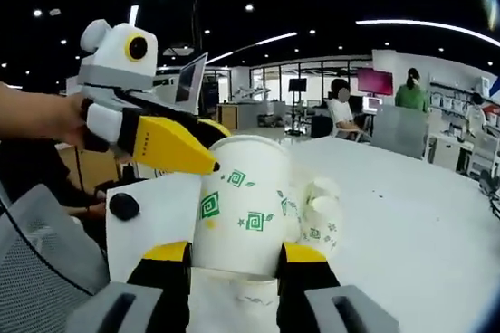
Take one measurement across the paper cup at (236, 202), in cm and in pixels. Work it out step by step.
Real span: about 4.7 cm
Edge pixels: (201, 198), (281, 209)
Apparent span = sqrt((281 - 201)^2 + (209 - 198)^2) = 81 px
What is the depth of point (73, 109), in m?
0.133
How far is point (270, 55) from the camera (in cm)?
532.0
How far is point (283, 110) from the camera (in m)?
5.145
